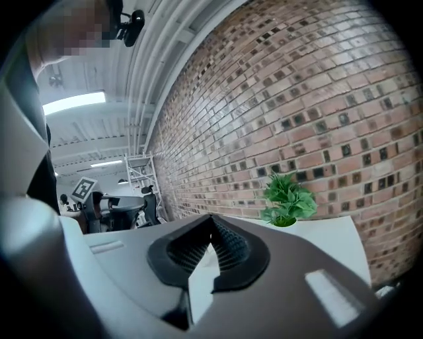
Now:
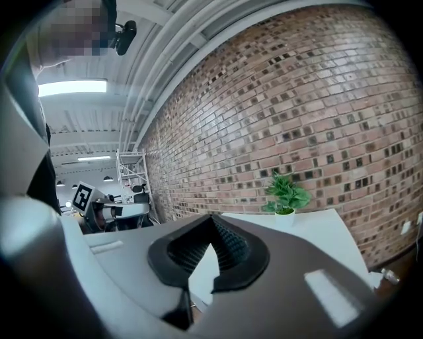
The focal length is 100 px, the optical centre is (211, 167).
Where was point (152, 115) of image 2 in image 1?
[155, 117]
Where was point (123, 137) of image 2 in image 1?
[131, 141]
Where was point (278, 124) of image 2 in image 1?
[275, 109]
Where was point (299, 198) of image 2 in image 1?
[302, 207]
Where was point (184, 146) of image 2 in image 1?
[182, 146]
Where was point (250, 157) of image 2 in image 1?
[245, 154]
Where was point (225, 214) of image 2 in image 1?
[225, 215]
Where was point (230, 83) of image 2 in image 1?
[218, 73]
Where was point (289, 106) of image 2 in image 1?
[286, 86]
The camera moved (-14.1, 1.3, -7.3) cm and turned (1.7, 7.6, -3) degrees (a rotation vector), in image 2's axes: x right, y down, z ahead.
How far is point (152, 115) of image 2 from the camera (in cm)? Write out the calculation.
Match in image 1: (155, 117)
Lens distortion: too large to triangulate
Estimated depth ~ 170.8 cm
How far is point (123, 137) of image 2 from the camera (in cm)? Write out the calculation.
Match in image 1: (131, 141)
Lens distortion: too large to triangulate
Estimated depth ~ 222.4 cm
